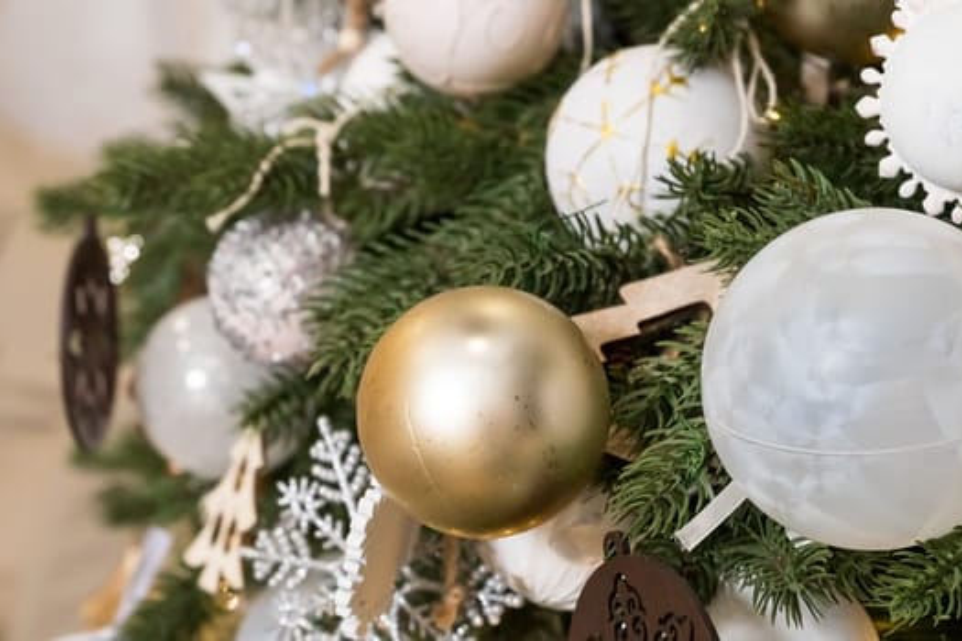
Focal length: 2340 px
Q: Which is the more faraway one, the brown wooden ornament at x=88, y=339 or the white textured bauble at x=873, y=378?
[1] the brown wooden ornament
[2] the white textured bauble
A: 1
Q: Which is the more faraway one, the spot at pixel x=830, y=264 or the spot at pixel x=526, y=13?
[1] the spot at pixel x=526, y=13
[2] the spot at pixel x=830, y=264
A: 1
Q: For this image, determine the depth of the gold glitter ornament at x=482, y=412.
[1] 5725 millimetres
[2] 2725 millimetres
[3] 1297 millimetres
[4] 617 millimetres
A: 4
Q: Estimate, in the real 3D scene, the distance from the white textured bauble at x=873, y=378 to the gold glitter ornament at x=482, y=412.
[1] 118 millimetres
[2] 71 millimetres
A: 1
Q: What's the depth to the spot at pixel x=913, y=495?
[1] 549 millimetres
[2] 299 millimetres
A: 1
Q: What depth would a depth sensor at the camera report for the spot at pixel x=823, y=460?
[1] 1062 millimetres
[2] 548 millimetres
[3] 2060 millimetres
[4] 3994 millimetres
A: 2
